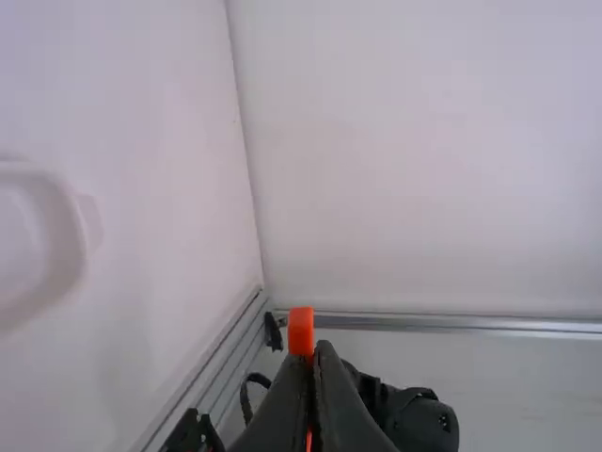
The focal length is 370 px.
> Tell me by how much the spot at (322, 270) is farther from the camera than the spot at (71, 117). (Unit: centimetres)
56.7 cm
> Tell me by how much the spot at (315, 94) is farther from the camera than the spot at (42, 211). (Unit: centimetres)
47.9 cm
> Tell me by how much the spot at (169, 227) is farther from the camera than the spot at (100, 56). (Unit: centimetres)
13.6 cm
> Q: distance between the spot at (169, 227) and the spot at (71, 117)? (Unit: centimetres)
22.5 cm
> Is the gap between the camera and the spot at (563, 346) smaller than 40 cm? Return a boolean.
False
